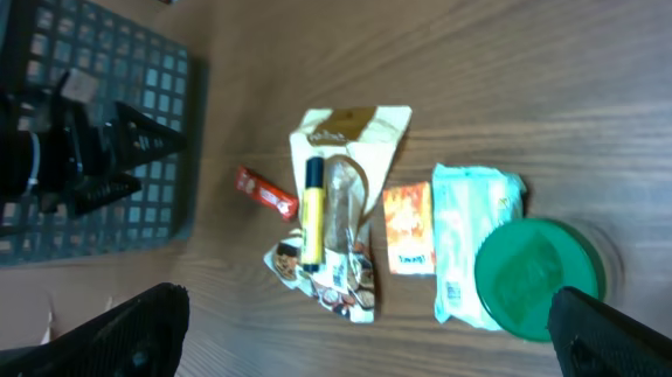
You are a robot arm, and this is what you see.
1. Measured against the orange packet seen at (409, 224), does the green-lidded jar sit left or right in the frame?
Right.
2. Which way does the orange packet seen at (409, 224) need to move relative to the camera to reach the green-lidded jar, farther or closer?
Closer.
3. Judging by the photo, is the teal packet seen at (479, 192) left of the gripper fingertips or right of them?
Right.
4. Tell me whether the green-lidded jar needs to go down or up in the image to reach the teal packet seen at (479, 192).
Up.
